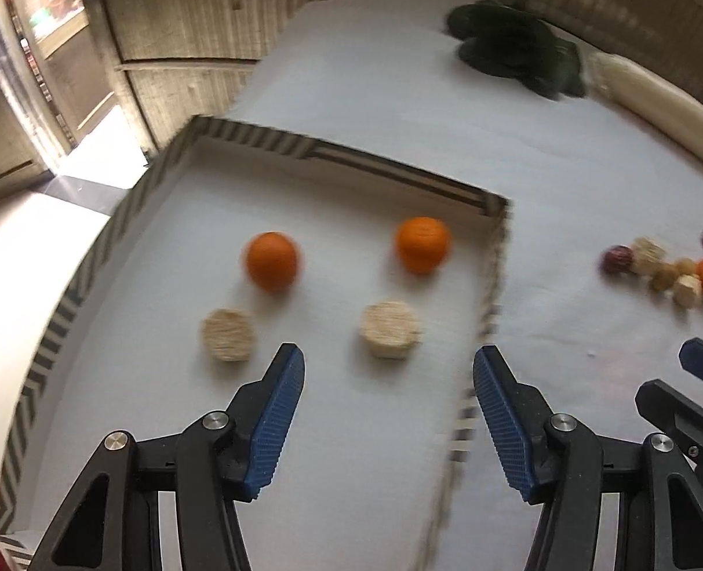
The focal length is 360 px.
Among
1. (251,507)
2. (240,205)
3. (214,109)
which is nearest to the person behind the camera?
(251,507)

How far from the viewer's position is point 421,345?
0.188 meters

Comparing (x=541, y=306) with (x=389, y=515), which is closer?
(x=389, y=515)

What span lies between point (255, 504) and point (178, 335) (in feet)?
0.328

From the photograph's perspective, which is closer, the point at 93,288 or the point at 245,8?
the point at 93,288

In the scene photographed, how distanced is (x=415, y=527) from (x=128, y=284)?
0.216 meters

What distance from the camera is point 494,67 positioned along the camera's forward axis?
31.0 cm

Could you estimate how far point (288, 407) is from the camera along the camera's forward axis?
103 millimetres

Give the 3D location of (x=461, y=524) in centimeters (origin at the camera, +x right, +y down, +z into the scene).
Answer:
(5.2, 12.4, 14.7)

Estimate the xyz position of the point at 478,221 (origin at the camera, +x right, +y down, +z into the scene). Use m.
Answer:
(0.079, -0.040, 0.210)

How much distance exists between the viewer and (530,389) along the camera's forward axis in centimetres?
8.7

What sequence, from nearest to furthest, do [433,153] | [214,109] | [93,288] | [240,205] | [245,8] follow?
[93,288] → [240,205] → [433,153] → [245,8] → [214,109]

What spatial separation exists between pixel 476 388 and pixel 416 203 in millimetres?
137

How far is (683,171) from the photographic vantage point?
27.0cm

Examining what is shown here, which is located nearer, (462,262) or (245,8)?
(462,262)

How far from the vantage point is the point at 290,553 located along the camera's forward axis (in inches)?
5.50

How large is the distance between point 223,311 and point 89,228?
4.602 feet

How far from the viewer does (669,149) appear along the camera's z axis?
0.285 meters

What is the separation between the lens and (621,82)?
281 mm

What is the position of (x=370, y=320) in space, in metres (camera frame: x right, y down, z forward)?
(0.009, 0.018, 0.178)

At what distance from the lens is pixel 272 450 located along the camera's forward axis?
0.280 feet

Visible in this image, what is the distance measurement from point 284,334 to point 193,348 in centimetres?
5.3

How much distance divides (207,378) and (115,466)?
119mm
